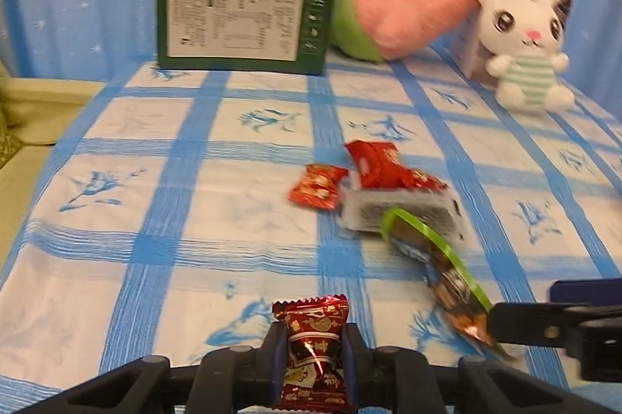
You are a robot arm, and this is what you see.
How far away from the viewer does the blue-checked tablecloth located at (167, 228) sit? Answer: around 0.251 metres
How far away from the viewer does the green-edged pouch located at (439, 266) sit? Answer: around 0.221 metres
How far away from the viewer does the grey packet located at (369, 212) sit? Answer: around 0.261 metres
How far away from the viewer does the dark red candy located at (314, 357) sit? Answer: around 0.146 metres
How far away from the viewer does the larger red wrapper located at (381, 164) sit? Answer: around 0.297 metres
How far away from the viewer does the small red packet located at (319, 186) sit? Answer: around 0.282 metres
